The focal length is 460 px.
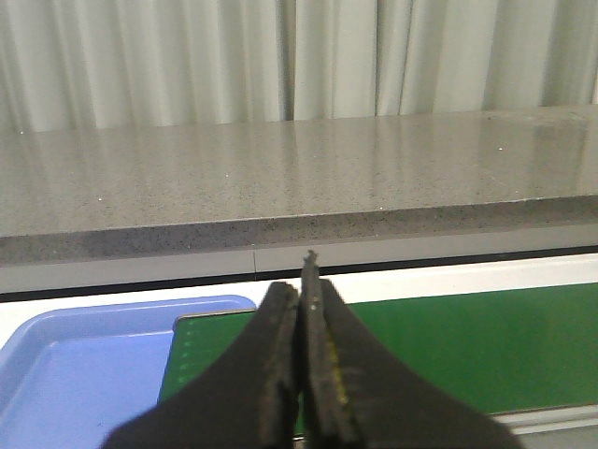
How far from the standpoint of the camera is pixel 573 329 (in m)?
0.409

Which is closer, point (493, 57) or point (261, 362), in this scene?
point (261, 362)

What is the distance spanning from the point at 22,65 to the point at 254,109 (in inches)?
21.50

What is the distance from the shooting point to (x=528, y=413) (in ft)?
1.093

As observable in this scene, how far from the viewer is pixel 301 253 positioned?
2.104 feet

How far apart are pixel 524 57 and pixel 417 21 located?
1.079 ft

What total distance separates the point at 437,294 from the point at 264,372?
56.2 cm

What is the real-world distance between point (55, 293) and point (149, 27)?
0.703 meters

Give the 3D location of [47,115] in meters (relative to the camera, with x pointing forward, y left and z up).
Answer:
(1.136, 0.621, 0.217)

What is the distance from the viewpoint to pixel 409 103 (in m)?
1.231

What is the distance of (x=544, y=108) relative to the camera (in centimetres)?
119.2

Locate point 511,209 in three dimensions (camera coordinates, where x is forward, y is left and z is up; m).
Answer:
(0.632, -0.290, -0.007)

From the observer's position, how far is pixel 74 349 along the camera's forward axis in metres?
0.512

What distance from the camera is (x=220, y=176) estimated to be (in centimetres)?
78.7

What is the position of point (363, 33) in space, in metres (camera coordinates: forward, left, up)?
(1.140, -0.157, 0.422)

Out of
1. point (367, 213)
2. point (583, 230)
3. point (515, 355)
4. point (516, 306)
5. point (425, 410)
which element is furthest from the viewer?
point (583, 230)

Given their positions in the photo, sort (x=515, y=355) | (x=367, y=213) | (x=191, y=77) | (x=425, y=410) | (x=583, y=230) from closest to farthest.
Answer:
1. (x=425, y=410)
2. (x=515, y=355)
3. (x=367, y=213)
4. (x=583, y=230)
5. (x=191, y=77)

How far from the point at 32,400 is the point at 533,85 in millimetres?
1311

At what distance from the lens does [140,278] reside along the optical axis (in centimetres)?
63.3

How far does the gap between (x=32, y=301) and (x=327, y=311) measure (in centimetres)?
64.1

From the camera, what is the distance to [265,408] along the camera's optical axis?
0.063 meters

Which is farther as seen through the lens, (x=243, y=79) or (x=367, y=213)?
(x=243, y=79)

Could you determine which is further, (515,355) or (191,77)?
(191,77)
